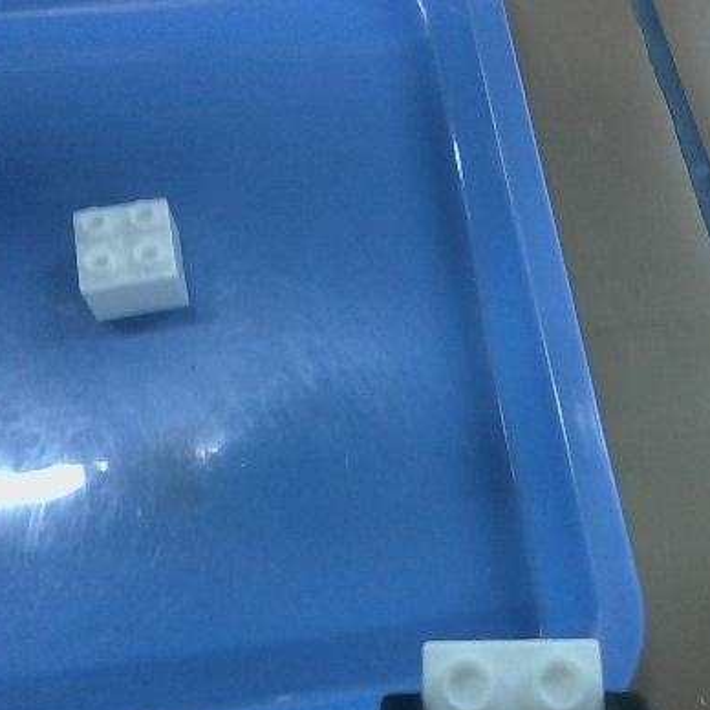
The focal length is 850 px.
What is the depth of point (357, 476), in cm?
28.2
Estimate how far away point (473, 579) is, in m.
0.271
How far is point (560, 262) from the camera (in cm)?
28.3
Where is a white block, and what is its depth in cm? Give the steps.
Location: (130, 275)
Edge pixels: (119, 205), (137, 313)
Apparent size = √((137 - 119)² + (313 - 205)²) = 109 px
Real size ≈ 3.8 cm
Distance = focal length × real size / apparent size = 850 × 3.8 / 109 = 29.6 cm
